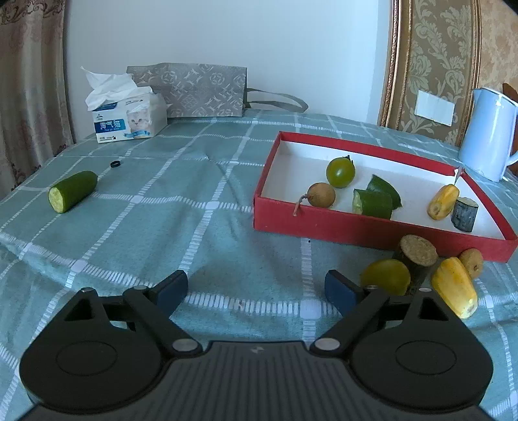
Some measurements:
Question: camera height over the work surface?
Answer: 13 cm.

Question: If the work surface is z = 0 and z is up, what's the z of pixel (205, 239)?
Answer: 0 cm.

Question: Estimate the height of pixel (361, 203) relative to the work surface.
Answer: 3 cm.

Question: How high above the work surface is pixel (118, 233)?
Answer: 0 cm.

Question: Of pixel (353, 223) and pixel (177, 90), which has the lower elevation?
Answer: Pixel (353, 223).

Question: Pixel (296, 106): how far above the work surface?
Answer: 2 cm.

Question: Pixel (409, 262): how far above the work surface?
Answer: 3 cm.

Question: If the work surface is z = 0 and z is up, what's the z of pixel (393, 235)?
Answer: 2 cm.

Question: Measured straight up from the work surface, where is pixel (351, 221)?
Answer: 3 cm.

